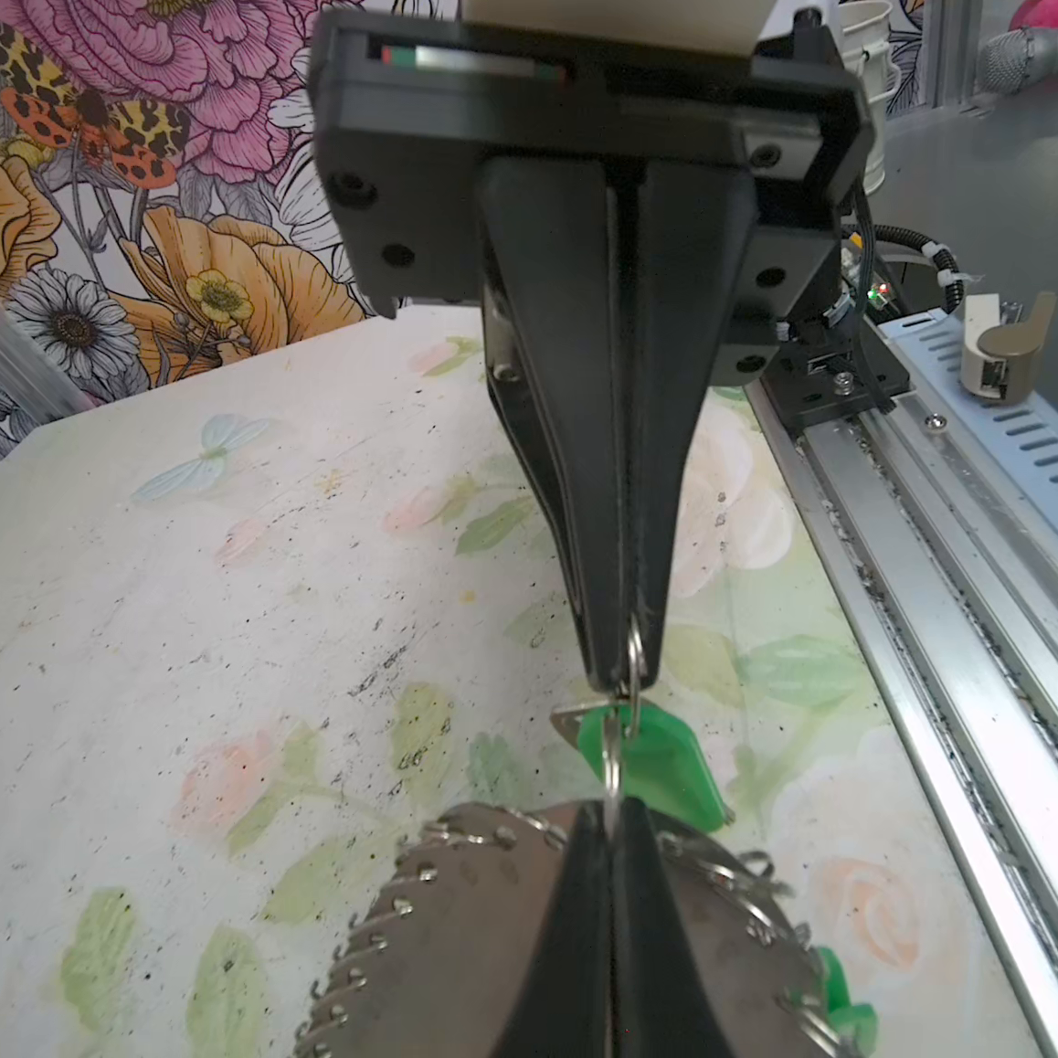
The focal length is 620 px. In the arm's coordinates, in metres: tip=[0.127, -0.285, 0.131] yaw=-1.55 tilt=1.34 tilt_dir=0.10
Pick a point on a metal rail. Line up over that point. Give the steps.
Metal rail: at (991, 682)
Where the gripper would land: (733, 1029)
Offset right in the image: about 0.106 m
Offset up in the image: about 0.086 m
Image right, in the arm's axes = (cos(yaw), sin(yaw)) = (cos(-1.55), sin(-1.55)) = (0.021, -1.000)
Image up, in the arm's axes = (-sin(yaw), cos(yaw)) = (1.000, 0.021)
Move = offset right * image right + offset up * image up = 0.106 * (0.021, -1.000) + 0.086 * (1.000, 0.021) = (0.088, -0.104) m
New position = tip + move = (0.127, -0.285) + (0.088, -0.104) = (0.215, -0.389) m
Distance to move = sqrt(0.088^2 + (-0.104)^2) = 0.136 m
Already lined up (within 0.02 m)? 0.136 >= 0.02, so no
